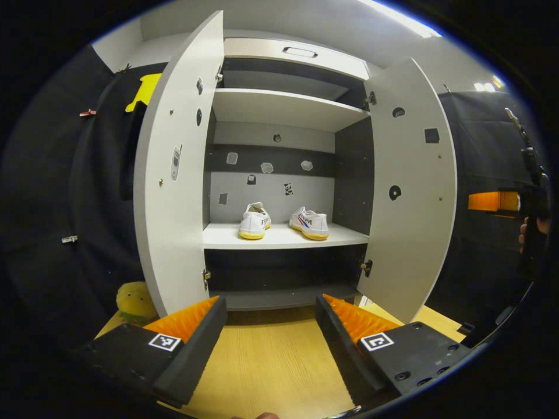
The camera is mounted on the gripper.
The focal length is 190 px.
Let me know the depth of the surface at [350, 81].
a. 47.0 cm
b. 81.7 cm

a

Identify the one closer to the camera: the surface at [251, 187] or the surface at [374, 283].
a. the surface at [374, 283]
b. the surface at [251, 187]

a

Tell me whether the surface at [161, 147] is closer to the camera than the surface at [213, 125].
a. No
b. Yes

b

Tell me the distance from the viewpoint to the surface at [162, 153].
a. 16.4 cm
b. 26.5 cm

a

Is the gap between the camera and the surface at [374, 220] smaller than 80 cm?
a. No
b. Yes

b

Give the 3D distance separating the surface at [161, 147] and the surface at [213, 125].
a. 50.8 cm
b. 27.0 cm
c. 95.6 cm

a

